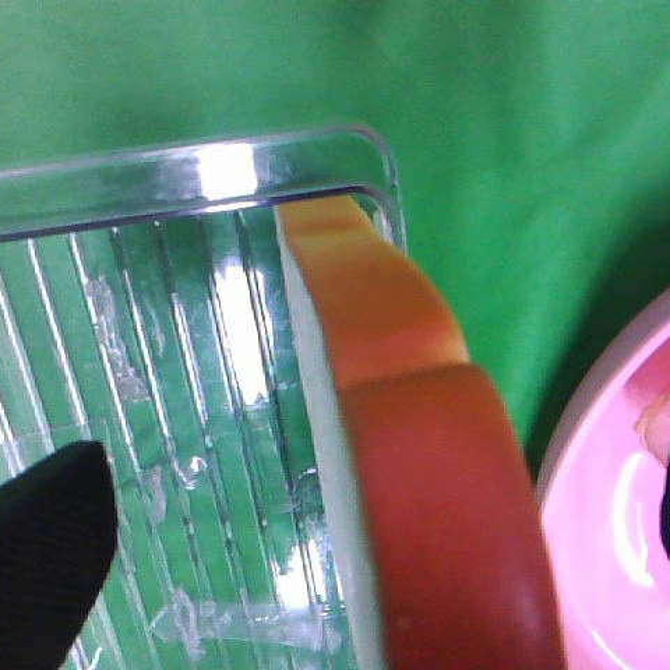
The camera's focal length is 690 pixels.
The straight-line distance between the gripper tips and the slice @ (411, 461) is 5 centimeters.
